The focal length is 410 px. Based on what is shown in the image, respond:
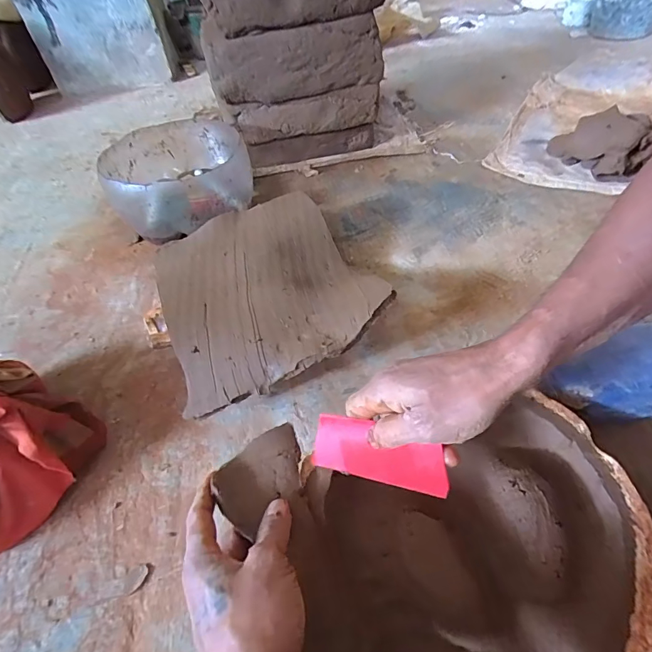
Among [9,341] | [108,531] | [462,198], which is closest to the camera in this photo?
[108,531]

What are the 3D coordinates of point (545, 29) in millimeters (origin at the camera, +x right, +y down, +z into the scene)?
(690, -930, 1284)

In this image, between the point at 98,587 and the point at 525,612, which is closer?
the point at 525,612

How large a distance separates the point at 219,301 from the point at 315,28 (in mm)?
482

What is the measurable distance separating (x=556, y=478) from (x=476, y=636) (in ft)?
0.497

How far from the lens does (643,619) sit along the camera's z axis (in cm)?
28.6

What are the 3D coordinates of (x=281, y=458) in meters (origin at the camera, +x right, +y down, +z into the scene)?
(-0.038, 0.113, 0.348)

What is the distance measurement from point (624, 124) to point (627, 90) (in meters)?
0.369

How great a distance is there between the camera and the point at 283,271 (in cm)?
54.4

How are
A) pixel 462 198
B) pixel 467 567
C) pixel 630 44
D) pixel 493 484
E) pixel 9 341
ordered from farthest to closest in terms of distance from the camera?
pixel 630 44
pixel 462 198
pixel 9 341
pixel 493 484
pixel 467 567

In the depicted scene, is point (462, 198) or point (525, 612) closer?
point (525, 612)

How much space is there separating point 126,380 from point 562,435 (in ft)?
1.617

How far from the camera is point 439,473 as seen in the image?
31.0 cm

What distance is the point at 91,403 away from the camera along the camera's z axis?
49.8cm

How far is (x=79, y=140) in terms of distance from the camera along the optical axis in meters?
1.051

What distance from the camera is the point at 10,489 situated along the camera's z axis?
1.250 feet

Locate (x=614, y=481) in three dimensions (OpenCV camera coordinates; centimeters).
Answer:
(24.2, 13.0, 34.3)

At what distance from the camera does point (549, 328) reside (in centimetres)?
27.4

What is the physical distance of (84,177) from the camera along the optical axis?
2.967 feet

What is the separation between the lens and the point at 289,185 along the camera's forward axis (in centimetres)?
81.8

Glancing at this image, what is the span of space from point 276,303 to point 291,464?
20.7cm

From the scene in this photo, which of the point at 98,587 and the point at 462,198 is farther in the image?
the point at 462,198

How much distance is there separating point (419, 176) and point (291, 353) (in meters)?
0.520
